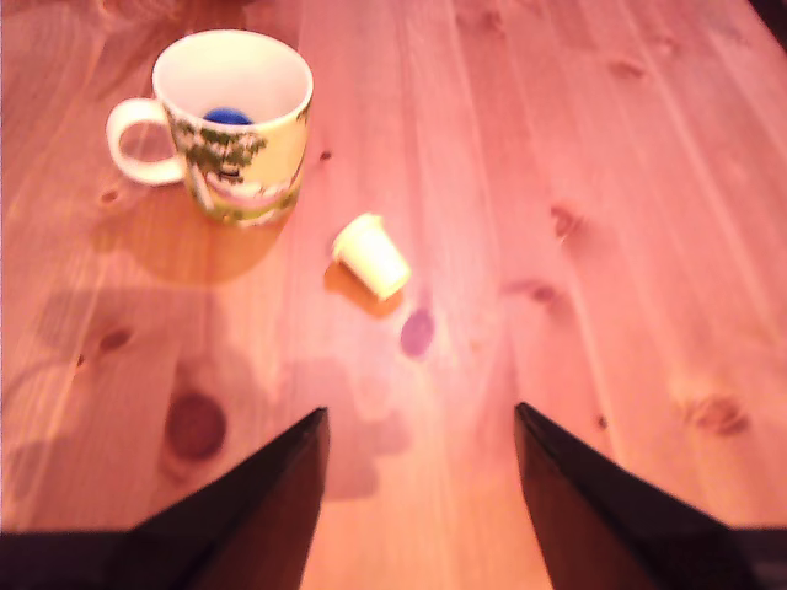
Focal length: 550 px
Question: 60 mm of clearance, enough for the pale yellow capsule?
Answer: yes

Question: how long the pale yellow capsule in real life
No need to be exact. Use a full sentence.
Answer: At full length, the pale yellow capsule measures close to 48 mm.

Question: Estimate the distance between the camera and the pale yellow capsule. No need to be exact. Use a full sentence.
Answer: From the viewpoint of this photo, the pale yellow capsule is 321 mm away.

